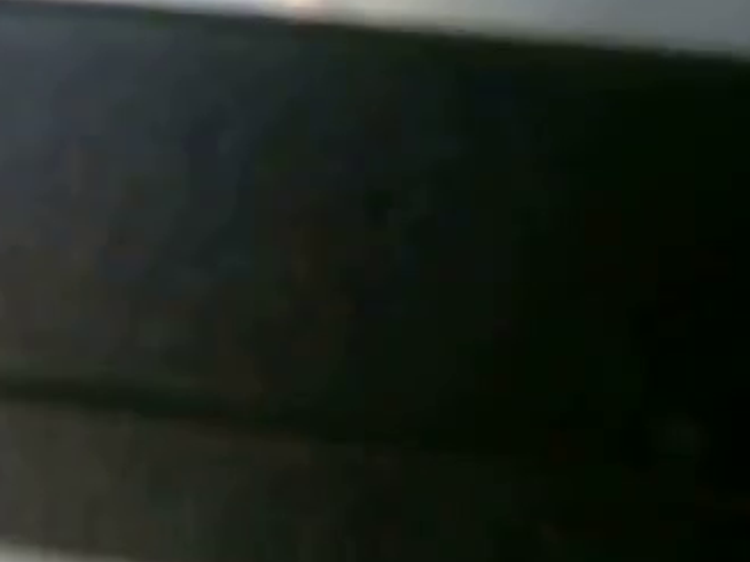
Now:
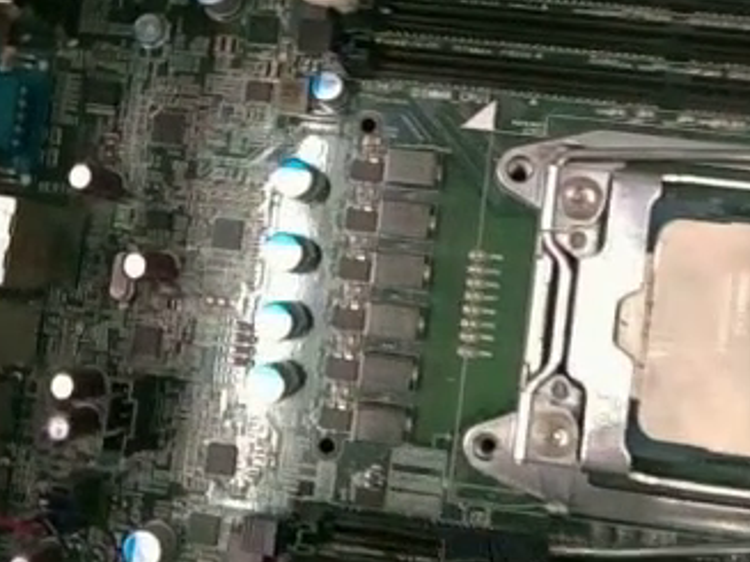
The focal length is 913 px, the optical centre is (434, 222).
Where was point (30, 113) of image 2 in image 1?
out of view
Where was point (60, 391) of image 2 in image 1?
out of view
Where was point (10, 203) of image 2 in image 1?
out of view
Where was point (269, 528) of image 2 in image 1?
out of view
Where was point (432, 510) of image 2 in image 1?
out of view
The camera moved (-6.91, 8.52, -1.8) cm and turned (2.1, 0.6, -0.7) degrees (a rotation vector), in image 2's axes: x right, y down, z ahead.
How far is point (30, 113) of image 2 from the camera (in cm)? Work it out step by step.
In image 1: out of view, so can't triangulate
Depth ≈ 19.4 cm
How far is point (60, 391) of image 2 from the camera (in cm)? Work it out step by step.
In image 1: out of view, so can't triangulate
Depth ≈ 18.0 cm
